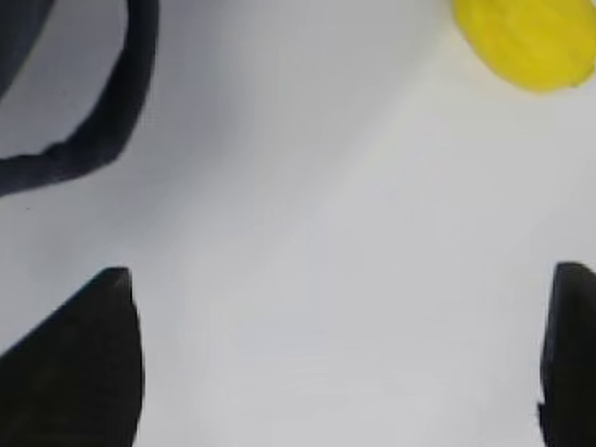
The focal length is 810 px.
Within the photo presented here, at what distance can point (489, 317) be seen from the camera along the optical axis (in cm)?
35.1

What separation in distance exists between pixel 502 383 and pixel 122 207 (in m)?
0.179

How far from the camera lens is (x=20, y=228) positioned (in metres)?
0.346

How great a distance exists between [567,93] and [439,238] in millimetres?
83

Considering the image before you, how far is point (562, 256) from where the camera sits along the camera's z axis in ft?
1.140

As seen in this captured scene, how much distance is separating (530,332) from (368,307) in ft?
0.234

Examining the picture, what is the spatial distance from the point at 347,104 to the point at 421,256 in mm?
72

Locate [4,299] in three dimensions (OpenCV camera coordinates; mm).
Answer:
(-121, 31, 349)

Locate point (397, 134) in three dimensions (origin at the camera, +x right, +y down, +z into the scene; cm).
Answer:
(4.2, -3.8, 34.1)

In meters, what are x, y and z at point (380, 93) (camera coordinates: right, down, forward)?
(0.035, -0.055, 0.339)

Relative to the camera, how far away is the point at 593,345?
9.9cm

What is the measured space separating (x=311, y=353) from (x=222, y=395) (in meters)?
0.041

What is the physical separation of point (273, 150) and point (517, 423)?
15.8cm

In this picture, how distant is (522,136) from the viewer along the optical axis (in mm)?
341

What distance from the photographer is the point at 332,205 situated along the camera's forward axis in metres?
0.345

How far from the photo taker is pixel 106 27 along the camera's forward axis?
0.334m

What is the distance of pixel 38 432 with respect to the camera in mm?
87

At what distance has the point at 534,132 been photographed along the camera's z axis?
34.1 cm
